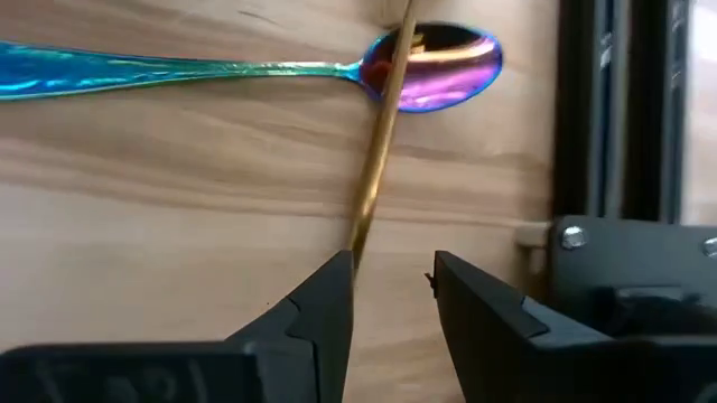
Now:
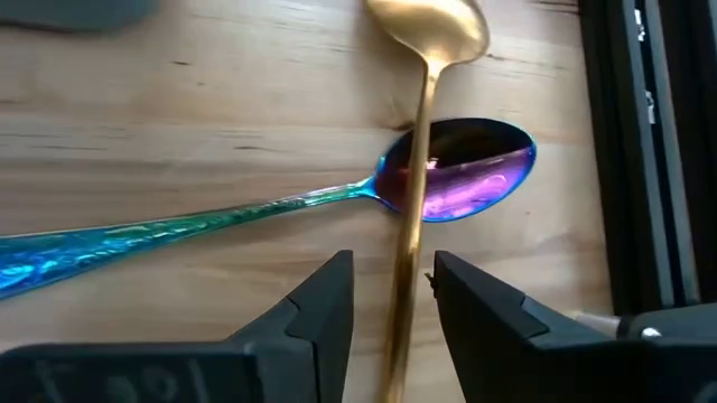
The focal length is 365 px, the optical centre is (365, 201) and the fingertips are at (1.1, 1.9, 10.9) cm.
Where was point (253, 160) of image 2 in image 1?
[254, 27]
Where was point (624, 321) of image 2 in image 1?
[556, 226]
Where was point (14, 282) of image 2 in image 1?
[20, 88]
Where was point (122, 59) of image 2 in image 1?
out of view
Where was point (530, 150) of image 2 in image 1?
[498, 57]
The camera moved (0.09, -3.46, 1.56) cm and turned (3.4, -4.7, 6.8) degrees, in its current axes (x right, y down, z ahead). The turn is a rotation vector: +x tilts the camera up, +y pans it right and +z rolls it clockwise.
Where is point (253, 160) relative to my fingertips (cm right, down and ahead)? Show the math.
In image 1: (254, 27)
Lens distortion: small
Corrected for the turn = (254, 27) rotated by (-3.4, 4.7, -6.8) degrees = (271, 68)
Shift in y = 68 - 160 = -92 px
Pixels from centre = 68 - 201 = -133 px
Depth = (focal length * move down - pixels from centre * move ahead) / shift = (365 * (-3.46) - (-133) * 1.56) / (-92) = (-1262.9 - (-207.48)) / (-92) = -1055.42 / (-92) = 11.5 cm
Right of the camera = (x - centre x) * depth / focal length = (253 - 365) * 11.5 / 365 = -3.5 cm
Down from the camera = (y - centre y) * depth / focal length = (160 - 201) * 11.5 / 365 = -1.3 cm
From the fingertips = (right, down, depth) - fingertips = (-3.5, -1.3, 11.5) - (1.1, 1.9, 10.9) = (-4.6, -3.2, 0.6) cm
If I closed now, would that point be between the fingertips? no
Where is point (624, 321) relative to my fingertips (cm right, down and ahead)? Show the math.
In image 1: (556, 226)
Lens distortion: small
Corrected for the turn = (556, 226) rotated by (-3.4, 4.7, -6.8) degrees = (600, 224)
Shift in y = 224 - 321 = -97 px
Pixels from centre = 224 - 201 = 23 px
Depth = (focal length * move down - pixels from centre * move ahead) / shift = (365 * (-3.46) - 23 * 1.56) / (-97) = (-1262.9 - 35.88) / (-97) = -1298.78 / (-97) = 13.4 cm
Right of the camera = (x - centre x) * depth / focal length = (624 - 365) * 13.4 / 365 = 9.5 cm
Down from the camera = (y - centre y) * depth / focal length = (321 - 201) * 13.4 / 365 = 4.4 cm
From the fingertips = (right, down, depth) - fingertips = (9.5, 4.4, 13.4) - (1.1, 1.9, 10.9) = (8.4, 2.5, 2.5) cm
If I closed now, would that point be between the fingertips? no
